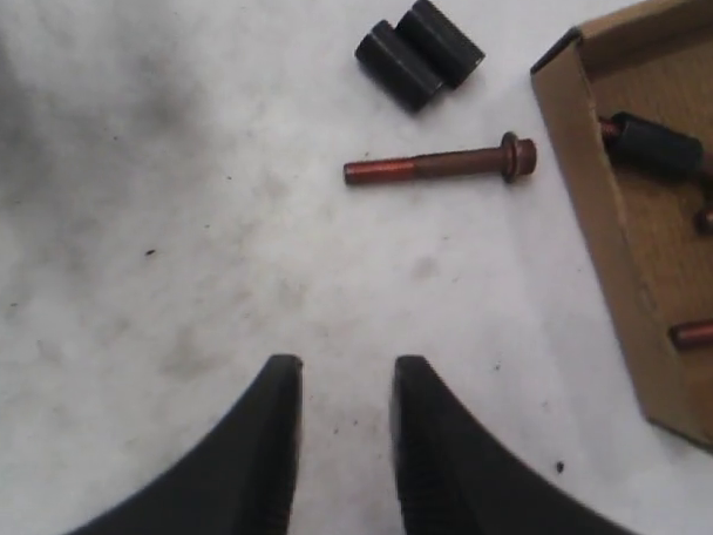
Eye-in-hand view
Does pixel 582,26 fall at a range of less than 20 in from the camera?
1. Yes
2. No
1.
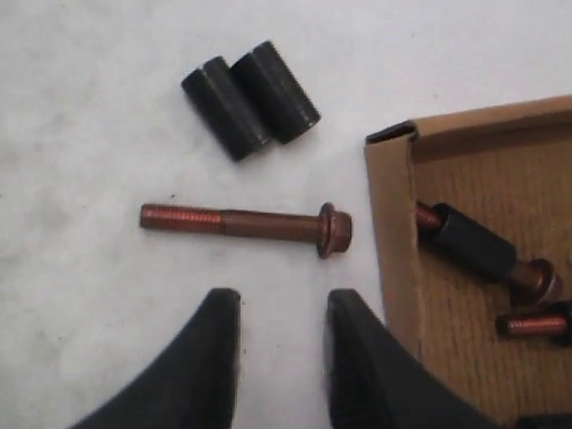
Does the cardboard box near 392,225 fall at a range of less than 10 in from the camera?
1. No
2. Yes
2.
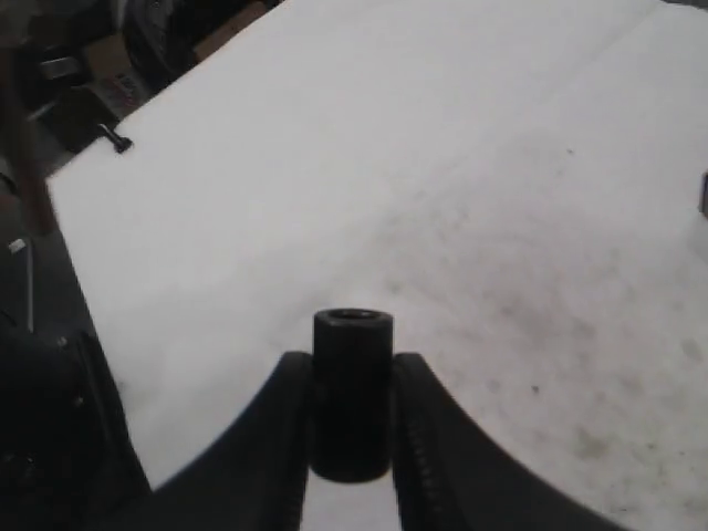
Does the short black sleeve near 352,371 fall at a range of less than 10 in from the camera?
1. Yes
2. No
1.
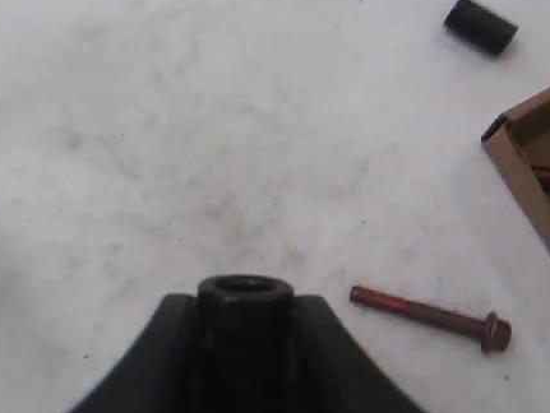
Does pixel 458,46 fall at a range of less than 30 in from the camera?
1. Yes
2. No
1.
